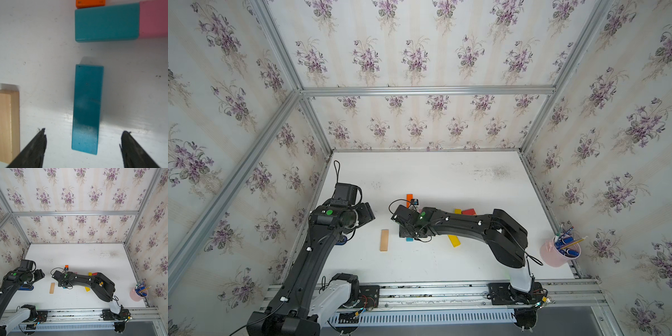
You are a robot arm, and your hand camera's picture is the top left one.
Viewed through the wrist-mounted camera, the long teal block at (86, 103) is displaced vertically from the gripper's boresight by 0.8 cm up.
The forward distance from the fingertips along the tool axis to the long teal block at (86, 103) is 3.1 cm.
The sideways correction needed to align the end effector with the long teal block at (86, 103) is 0.1 cm right.
